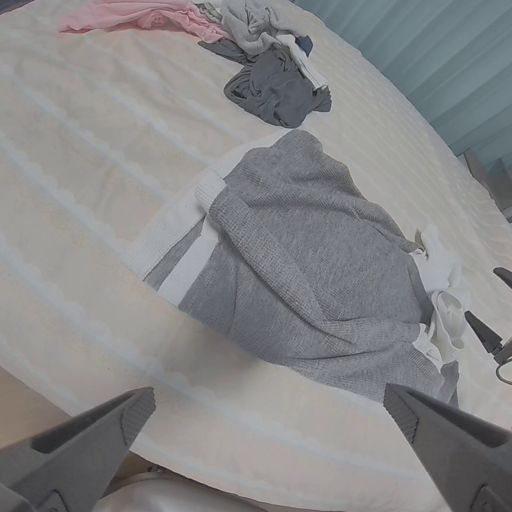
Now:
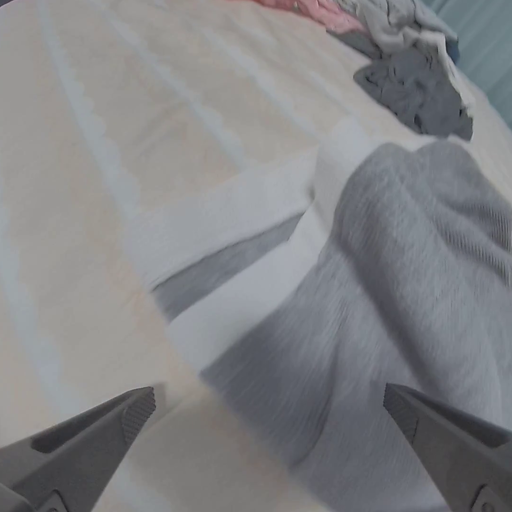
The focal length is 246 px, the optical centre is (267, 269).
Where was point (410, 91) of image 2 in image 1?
[267, 97]
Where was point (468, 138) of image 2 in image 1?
[326, 110]
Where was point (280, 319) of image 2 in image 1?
[207, 274]
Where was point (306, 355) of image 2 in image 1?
[224, 286]
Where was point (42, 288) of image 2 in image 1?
[83, 299]
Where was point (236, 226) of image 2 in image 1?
[172, 235]
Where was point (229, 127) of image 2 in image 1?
[148, 173]
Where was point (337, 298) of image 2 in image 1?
[232, 256]
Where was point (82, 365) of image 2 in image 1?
[121, 327]
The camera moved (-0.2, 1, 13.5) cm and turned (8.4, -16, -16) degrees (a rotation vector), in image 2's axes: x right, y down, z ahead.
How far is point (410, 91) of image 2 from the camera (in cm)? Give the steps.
Match in image 1: (267, 97)
Lens distortion: too large to triangulate
Depth by eye ≈ 22.6 cm
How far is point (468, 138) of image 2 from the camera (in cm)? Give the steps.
Match in image 1: (326, 110)
Lens distortion: too large to triangulate
Depth by eye ≈ 32.5 cm
